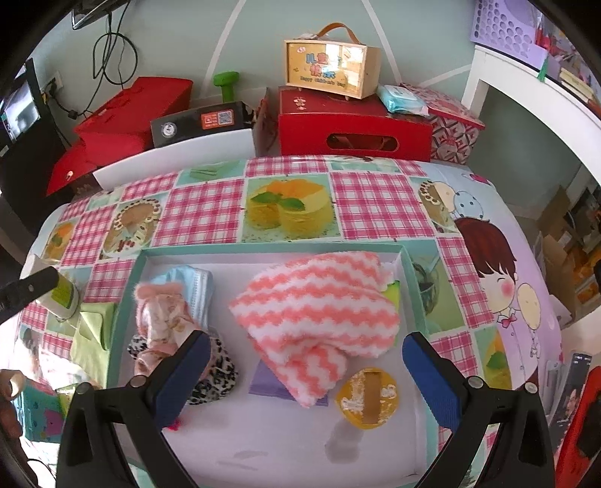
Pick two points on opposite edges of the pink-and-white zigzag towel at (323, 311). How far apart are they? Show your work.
True size ≈ 8.6 cm
Endpoints: (287, 263), (356, 355)
Size in the image = sqrt((356 - 287)^2 + (355 - 263)^2) = 115 px
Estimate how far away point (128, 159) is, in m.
0.33
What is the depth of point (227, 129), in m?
0.34
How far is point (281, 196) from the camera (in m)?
0.29
